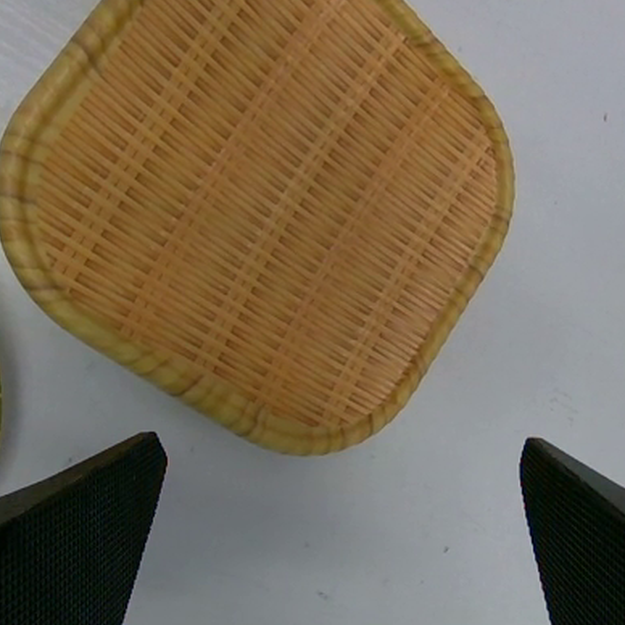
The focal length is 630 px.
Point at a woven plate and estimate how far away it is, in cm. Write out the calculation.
Pixel: (253, 179)
Opposite edges: (60, 56), (466, 301)
Span in the image = sqrt((466 - 60)^2 + (301 - 56)^2) = 474 px
True span: about 20.5 cm
Distance = focal length * true span / span in the image = 630 * 20.5 / 474 = 27.2 cm
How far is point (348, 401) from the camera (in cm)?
30.2
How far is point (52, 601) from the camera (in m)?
0.10
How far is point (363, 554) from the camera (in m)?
0.33
